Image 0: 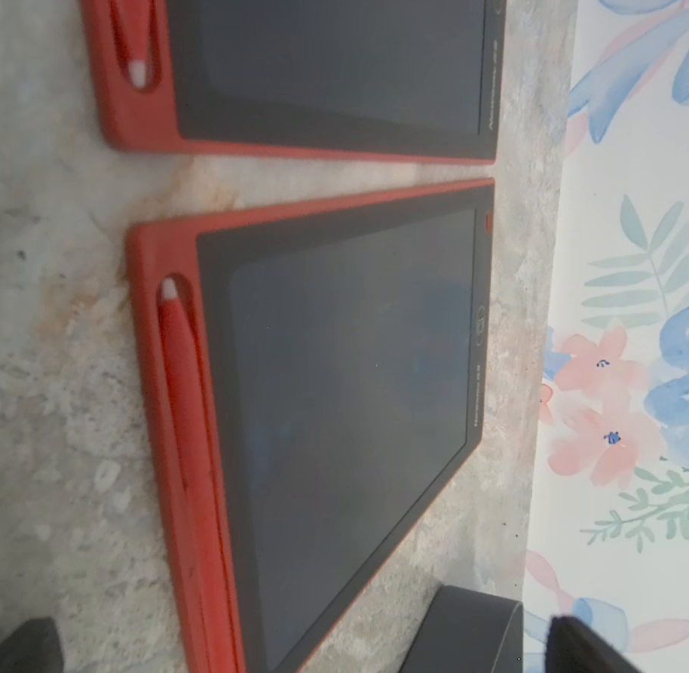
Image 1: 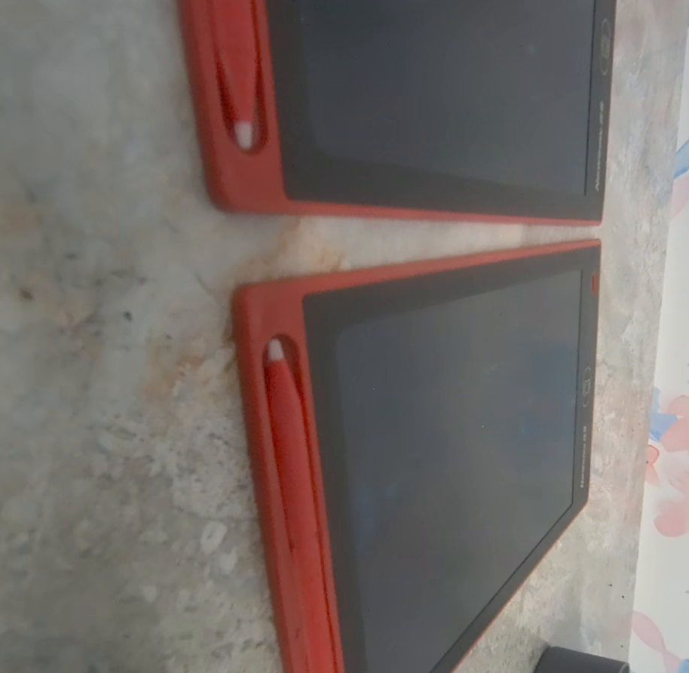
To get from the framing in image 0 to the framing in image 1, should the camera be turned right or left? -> left
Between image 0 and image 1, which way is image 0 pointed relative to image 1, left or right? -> right
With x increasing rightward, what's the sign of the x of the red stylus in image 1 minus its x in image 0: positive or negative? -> positive
